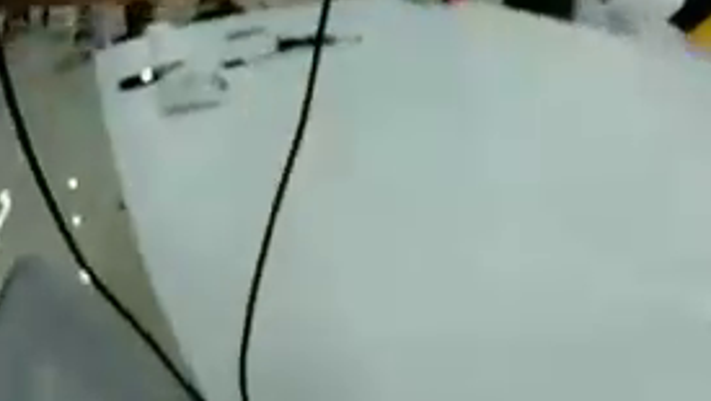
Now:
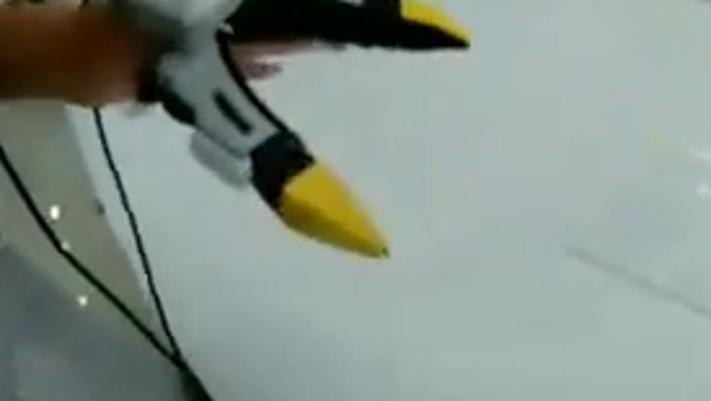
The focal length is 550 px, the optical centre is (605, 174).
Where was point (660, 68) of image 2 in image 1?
[694, 137]
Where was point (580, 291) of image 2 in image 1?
[596, 357]
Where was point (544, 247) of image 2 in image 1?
[564, 309]
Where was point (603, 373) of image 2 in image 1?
out of view
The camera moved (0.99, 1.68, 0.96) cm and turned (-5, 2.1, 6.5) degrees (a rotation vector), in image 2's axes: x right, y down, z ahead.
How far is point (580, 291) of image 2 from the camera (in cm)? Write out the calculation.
Match in image 1: (596, 357)
Lens distortion: too large to triangulate
Estimated depth ≈ 38.5 cm
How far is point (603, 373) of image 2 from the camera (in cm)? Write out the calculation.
Match in image 1: out of view, so can't triangulate
Estimated depth ≈ 32.1 cm
